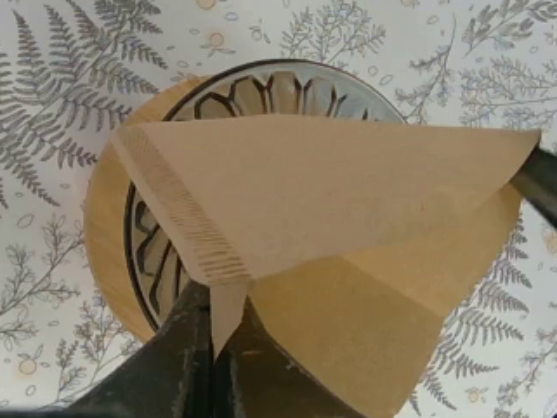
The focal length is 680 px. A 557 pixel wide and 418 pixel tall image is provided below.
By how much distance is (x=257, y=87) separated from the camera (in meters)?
0.220

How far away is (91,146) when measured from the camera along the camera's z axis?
15.17 inches

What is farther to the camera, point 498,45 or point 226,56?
point 498,45

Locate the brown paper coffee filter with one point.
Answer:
(334,207)

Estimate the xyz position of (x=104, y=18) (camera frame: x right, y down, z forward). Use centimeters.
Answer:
(-10.1, -11.1, 38.8)

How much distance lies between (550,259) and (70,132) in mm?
348

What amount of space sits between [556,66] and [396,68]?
13.2 cm

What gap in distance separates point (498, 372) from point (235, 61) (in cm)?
28.3

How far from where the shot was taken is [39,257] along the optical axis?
375mm

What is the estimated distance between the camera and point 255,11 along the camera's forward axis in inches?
16.64

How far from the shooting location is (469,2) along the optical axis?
1.577 feet

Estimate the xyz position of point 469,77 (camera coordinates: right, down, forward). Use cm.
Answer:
(13.1, -9.1, 48.1)

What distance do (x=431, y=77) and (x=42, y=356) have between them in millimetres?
308

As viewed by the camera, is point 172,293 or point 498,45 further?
point 498,45

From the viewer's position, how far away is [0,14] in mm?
367

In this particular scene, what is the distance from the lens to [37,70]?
37.4 centimetres

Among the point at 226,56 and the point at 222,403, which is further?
the point at 226,56

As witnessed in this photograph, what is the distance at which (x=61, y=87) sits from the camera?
0.379 m
